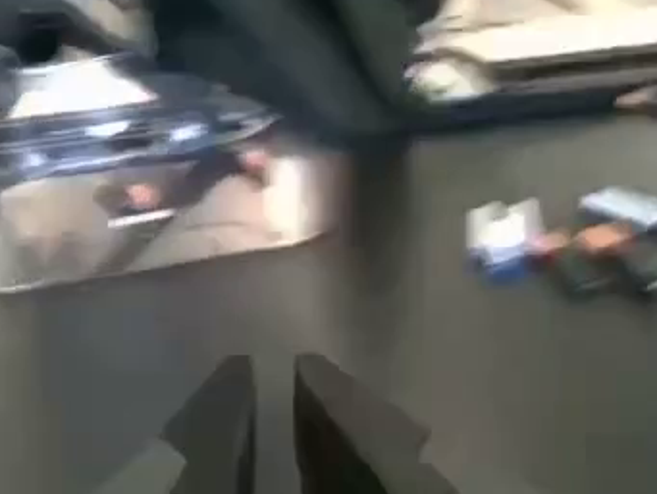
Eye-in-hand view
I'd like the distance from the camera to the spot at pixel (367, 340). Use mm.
326 millimeters
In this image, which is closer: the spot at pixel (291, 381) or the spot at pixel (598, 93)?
the spot at pixel (291, 381)
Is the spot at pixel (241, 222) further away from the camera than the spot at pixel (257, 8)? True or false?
true
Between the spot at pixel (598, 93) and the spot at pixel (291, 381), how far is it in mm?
369 millimeters
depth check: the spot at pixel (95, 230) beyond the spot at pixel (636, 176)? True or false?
false
